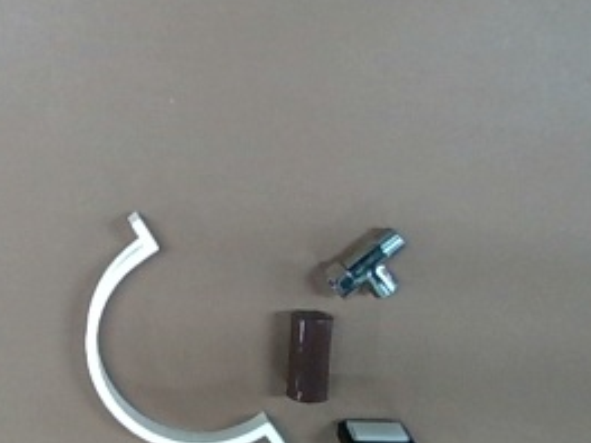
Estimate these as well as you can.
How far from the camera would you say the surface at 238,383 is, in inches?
25.0 in
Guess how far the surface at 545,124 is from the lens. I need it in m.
0.658 m
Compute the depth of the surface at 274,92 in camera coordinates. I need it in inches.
24.1 in
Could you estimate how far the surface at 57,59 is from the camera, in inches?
22.7 in
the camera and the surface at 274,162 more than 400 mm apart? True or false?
True
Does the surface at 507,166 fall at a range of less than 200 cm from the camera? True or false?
True
